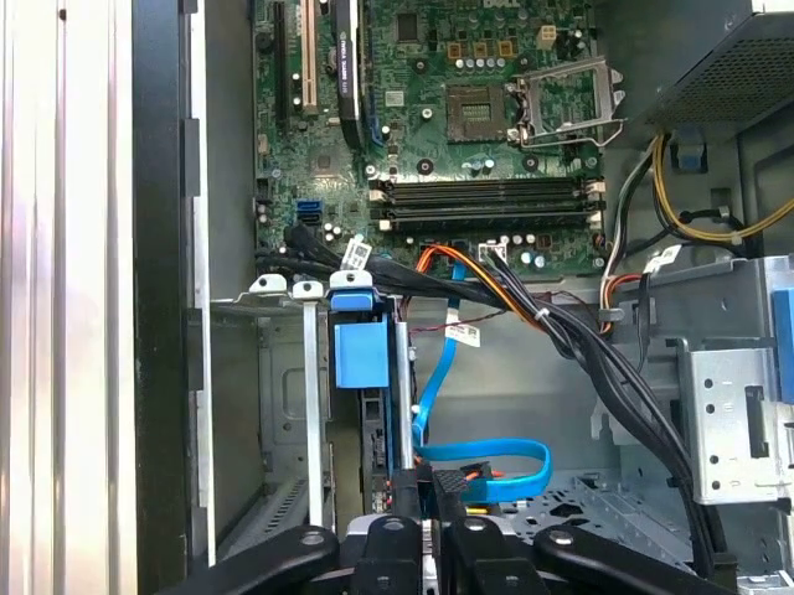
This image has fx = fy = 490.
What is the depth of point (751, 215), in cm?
34.7
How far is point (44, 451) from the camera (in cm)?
35.2
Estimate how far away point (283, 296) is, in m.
0.214
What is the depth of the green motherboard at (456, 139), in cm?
34.2
